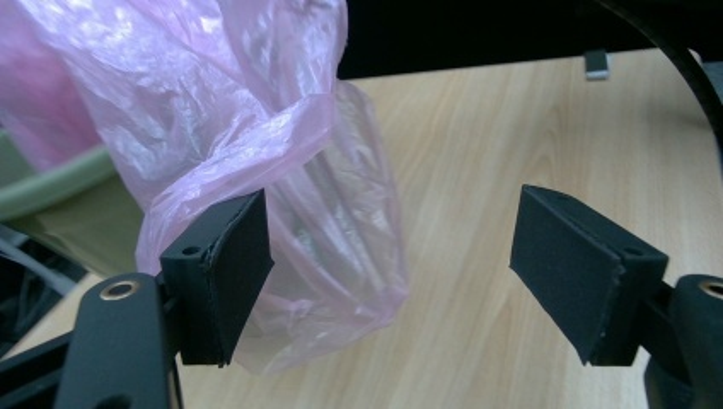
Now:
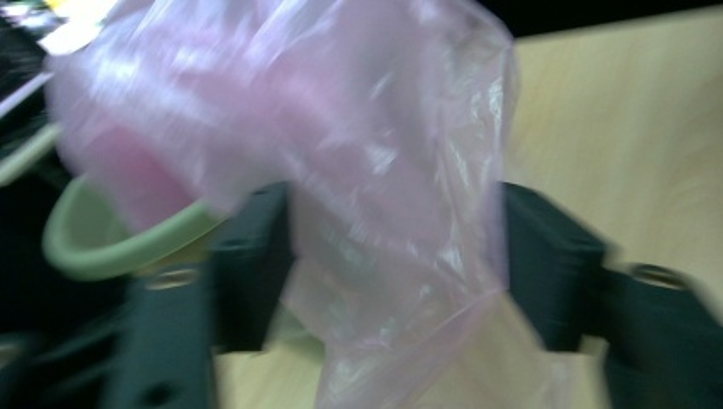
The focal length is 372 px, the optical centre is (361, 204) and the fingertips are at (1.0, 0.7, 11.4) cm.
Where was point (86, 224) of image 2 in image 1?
out of view
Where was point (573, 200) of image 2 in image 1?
[457, 193]
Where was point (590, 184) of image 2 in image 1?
[470, 181]
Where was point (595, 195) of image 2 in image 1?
[474, 189]
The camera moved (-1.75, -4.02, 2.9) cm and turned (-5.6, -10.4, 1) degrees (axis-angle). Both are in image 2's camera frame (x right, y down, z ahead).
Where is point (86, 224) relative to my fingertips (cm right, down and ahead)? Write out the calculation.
Same point in image 1: out of view, so can't triangulate
Depth ≈ 21.6 cm
Right of the camera ≈ -16.2 cm
Down from the camera ≈ 1.2 cm
Offset = (right, down, depth) - fingertips = (-16.2, 1.2, 21.6) - (1.0, 0.7, 11.4) = (-17.2, 0.5, 10.2) cm
If I closed now, would that point be between the fingertips? no
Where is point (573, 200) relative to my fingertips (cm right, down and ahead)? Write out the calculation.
Same point in image 1: (457, 193)
Lens distortion: small
Without the rotation = (457, 193) rotated by (5.6, 10.4, -1) degrees = (534, 152)
Parallax in y = 152 - 200 = -48 px
Pixels from centre = 152 - 204 = -52 px
Depth = (focal length × move down - pixels from centre × move ahead) / parallax = (372 × (-4.02) - (-52) × 2.9) / (-48) = (-1495.44 - (-150.8)) / (-48) = -1344.64 / (-48) = 28.0 cm
Right of the camera ≈ 16.1 cm
Down from the camera ≈ -0.3 cm
Offset = (right, down, depth) - fingertips = (16.1, -0.3, 28.0) - (1.0, 0.7, 11.4) = (15.1, -1.0, 16.6) cm
If I closed now, would that point be between the fingertips? no
